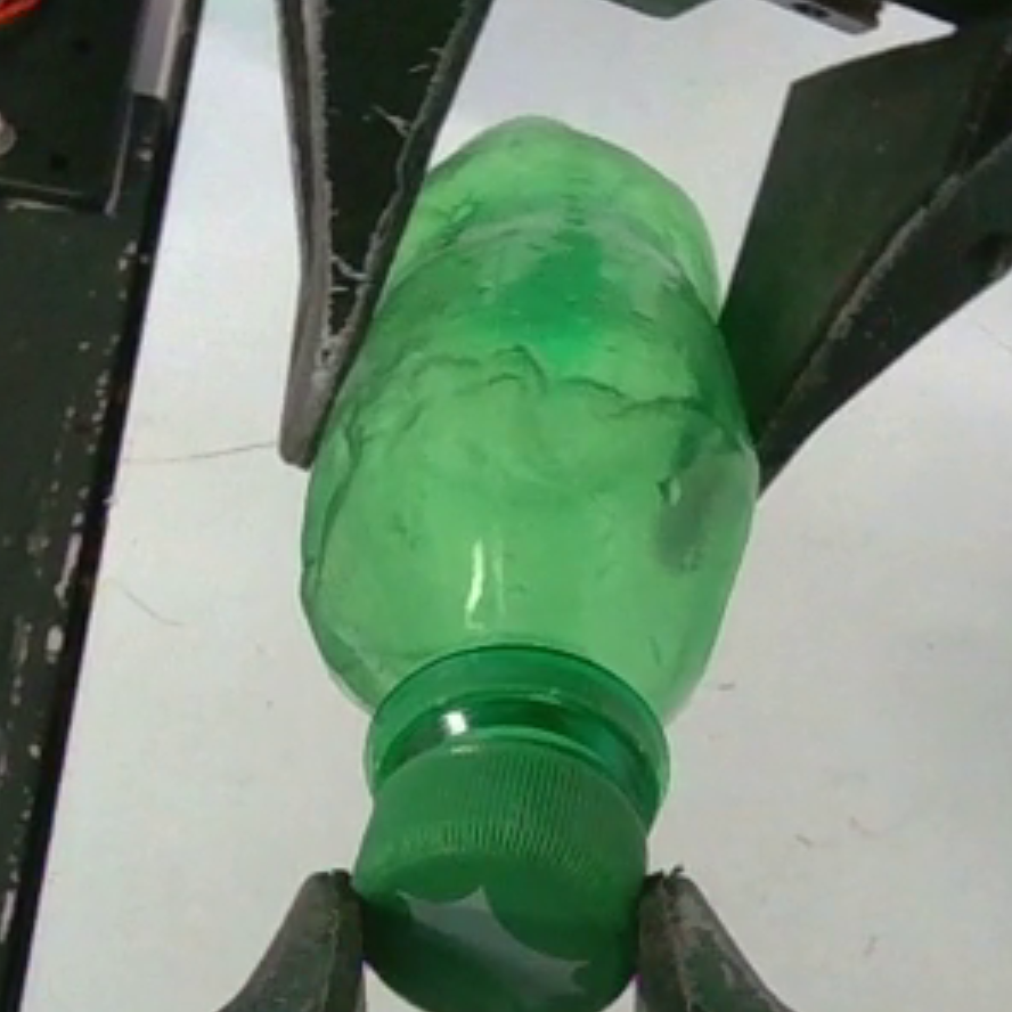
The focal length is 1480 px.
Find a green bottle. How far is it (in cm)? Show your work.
Position in the image: (531, 497)
Opposite edges: (306, 520), (716, 628)
Span in the image = sqrt((716 - 306)**2 + (628 - 520)**2) = 424 px
Actual span ~ 5.2 cm
Distance = focal length * actual span / span in the image = 1480 * 5.2 / 424 = 18.2 cm
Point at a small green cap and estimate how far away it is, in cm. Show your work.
Position in the image: (500, 863)
Opposite edges: (356, 870), (635, 901)
Span in the image = sqrt((635 - 356)**2 + (901 - 870)**2) = 281 px
Actual span ~ 2.6 cm
Distance = focal length * actual span / span in the image = 1480 * 2.6 / 281 = 13.7 cm
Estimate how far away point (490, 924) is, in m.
0.13
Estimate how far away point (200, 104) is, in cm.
46.0
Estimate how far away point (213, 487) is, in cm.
43.9
